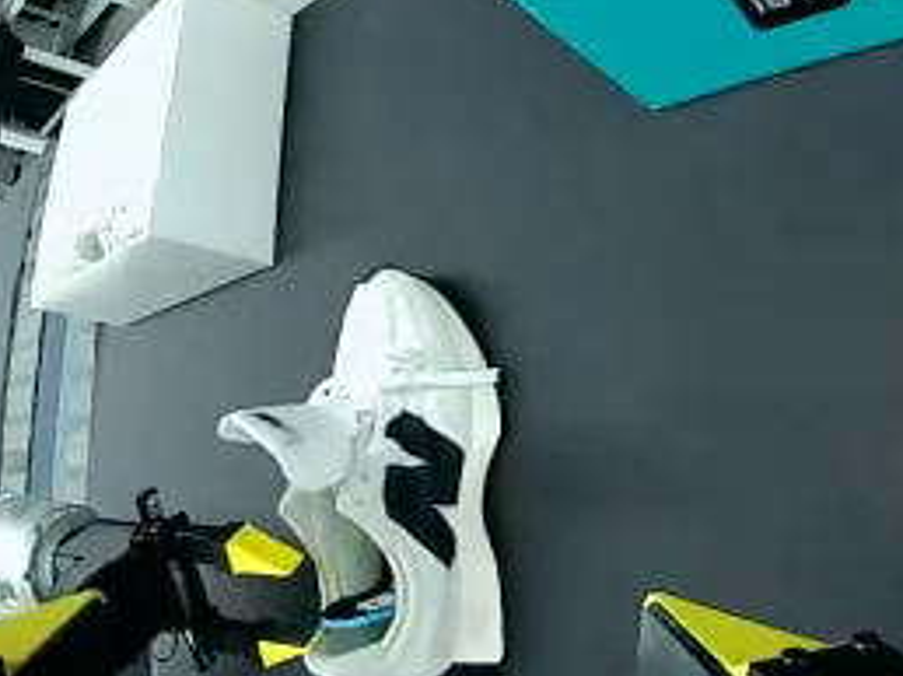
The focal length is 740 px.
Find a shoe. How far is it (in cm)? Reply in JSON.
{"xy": [390, 443], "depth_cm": 45.0}
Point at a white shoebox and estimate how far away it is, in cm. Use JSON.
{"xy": [166, 162], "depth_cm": 64.3}
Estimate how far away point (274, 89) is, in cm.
75.0
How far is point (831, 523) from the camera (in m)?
0.312
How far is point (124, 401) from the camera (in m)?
0.955
